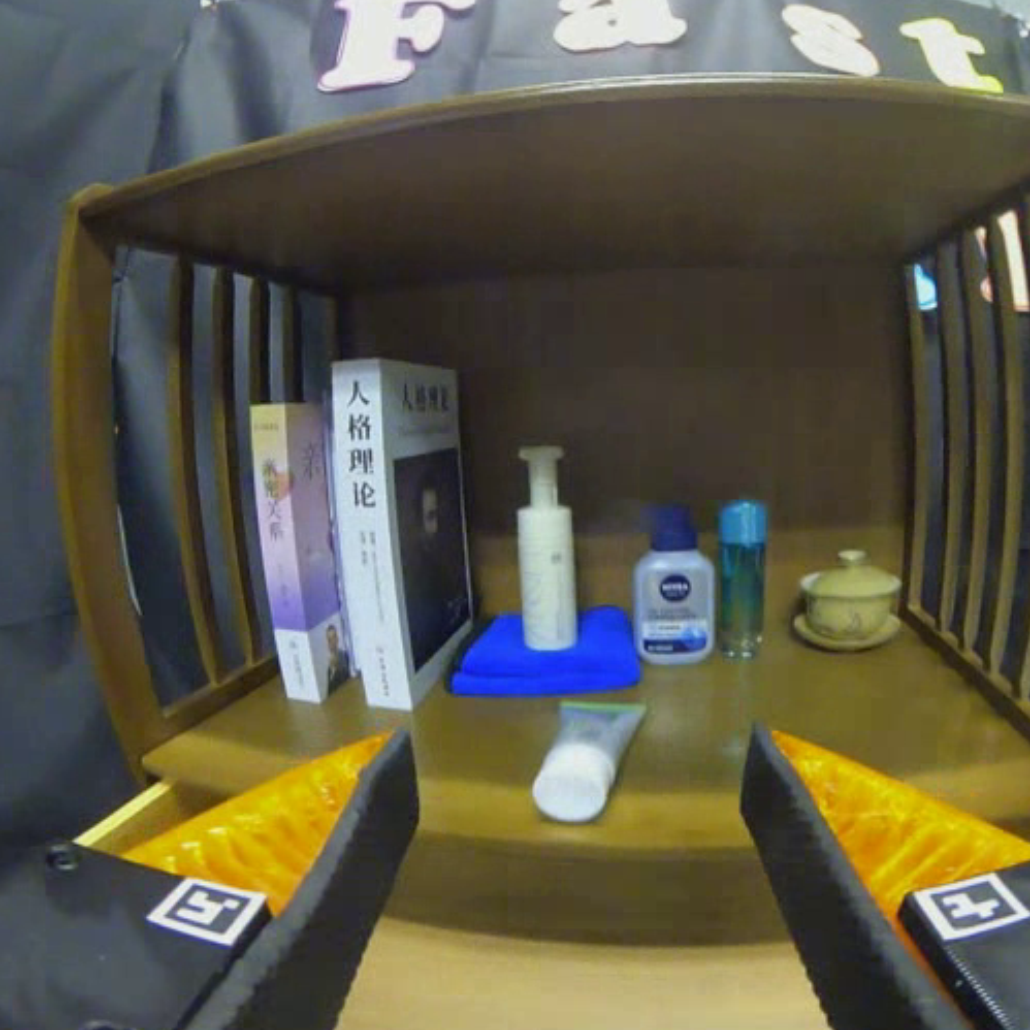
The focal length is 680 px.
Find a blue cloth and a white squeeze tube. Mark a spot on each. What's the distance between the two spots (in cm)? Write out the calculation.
Blue cloth: pixel (504, 669), depth ≈ 45.6 cm
White squeeze tube: pixel (597, 725), depth ≈ 36.4 cm
Offset across the image ≈ 6.5 cm
Depth offset = 45.6 - 36.4 = 9.2 cm
Distance = √(offset across the image² + depth offset²) = √(6.5² + 9.2²) = 11.3 cm
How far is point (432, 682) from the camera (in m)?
0.466
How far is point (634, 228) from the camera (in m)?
0.451
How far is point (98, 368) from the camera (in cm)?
31.0
